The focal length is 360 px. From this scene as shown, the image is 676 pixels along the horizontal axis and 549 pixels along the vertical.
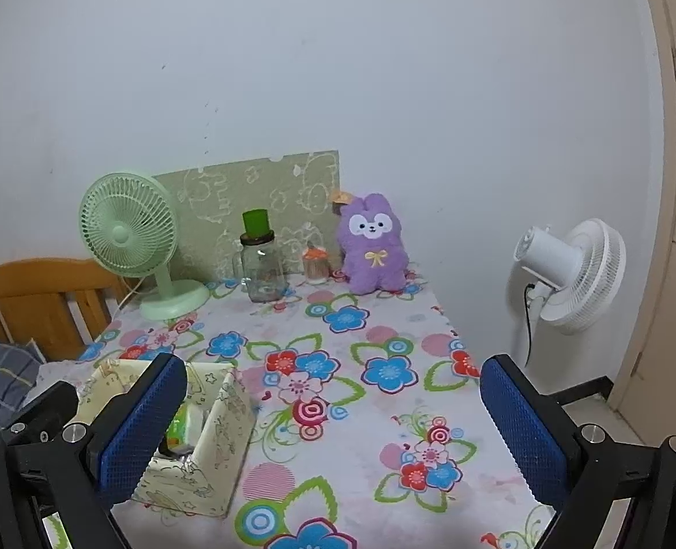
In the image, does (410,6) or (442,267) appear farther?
(442,267)

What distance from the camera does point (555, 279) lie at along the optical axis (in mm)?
712

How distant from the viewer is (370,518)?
0.288 metres

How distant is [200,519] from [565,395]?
4.514 feet

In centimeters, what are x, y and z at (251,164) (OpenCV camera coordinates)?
(-19.6, -24.9, 76.2)

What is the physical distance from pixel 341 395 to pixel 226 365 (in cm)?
16.4

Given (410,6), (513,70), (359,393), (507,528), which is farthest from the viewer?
(513,70)

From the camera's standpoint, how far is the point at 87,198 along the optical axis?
545mm

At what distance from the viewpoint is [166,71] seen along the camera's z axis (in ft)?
2.147

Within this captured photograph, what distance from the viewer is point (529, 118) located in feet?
2.430

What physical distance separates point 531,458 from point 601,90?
1.098 meters

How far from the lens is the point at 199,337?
62.6 cm

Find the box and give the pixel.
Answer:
(196,460)

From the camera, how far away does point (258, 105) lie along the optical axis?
0.709 meters

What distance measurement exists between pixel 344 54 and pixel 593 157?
0.744 meters

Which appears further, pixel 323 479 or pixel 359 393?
pixel 359 393

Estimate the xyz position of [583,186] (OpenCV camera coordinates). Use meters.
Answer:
(0.703, -0.240, 0.816)

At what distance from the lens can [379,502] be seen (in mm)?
304
